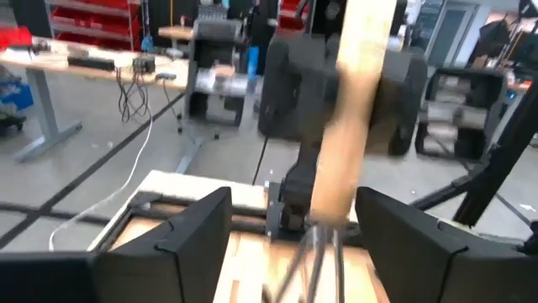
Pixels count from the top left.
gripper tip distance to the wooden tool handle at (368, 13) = 73 mm
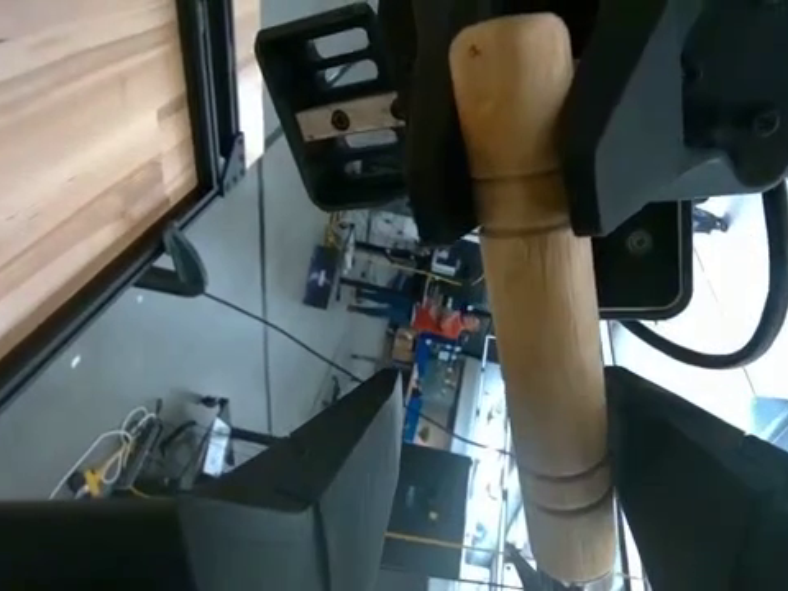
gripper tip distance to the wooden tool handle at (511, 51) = 65 mm
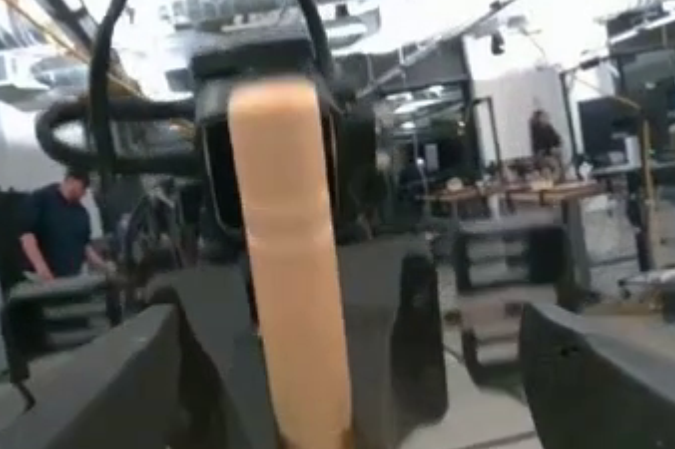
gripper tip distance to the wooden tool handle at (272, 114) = 39 mm
